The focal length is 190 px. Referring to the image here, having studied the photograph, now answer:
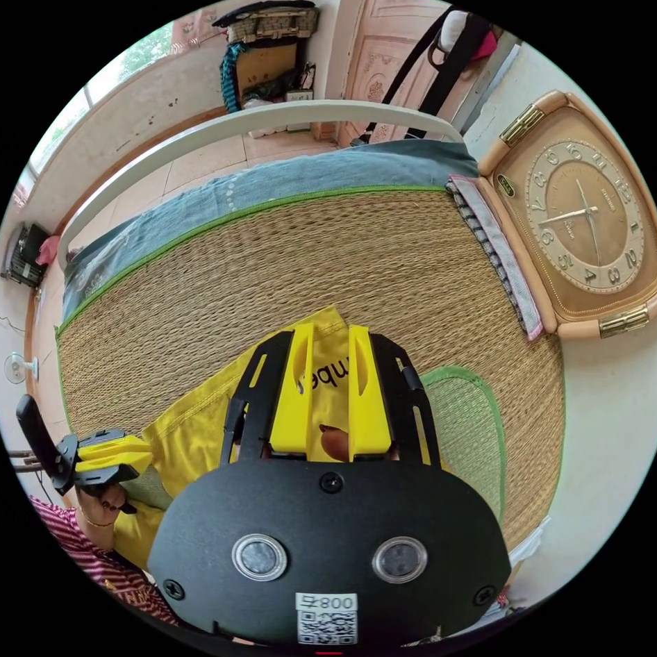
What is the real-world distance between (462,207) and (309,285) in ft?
1.082

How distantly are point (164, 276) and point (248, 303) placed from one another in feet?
0.473

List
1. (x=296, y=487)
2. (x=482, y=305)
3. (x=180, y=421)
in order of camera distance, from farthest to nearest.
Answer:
(x=482, y=305) → (x=180, y=421) → (x=296, y=487)

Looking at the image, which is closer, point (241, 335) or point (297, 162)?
point (241, 335)

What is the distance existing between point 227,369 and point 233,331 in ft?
0.145

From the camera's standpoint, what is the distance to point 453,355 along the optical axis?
8.98 inches

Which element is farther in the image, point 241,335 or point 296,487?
point 241,335

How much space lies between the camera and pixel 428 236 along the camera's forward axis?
0.260 metres

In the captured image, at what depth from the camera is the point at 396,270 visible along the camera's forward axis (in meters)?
0.243

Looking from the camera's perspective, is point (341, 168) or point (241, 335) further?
point (341, 168)

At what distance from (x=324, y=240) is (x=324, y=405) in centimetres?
20.1

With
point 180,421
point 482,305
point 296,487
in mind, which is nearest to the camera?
point 296,487

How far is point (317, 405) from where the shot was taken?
0.194 m

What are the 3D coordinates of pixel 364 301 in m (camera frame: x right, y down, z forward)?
(0.044, -0.033, 0.232)

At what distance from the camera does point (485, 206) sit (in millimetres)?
264

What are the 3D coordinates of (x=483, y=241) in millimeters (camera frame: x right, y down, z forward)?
(281, -160, 266)

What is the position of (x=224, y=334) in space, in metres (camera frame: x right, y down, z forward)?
(-0.121, 0.006, 0.208)

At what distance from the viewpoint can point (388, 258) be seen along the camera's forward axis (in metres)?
0.245

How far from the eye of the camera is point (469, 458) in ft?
0.654

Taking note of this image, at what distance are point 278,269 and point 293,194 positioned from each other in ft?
0.420

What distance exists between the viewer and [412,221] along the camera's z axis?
26.2 cm

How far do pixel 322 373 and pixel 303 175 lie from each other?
0.991 feet

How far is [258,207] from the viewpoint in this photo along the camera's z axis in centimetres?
24.0
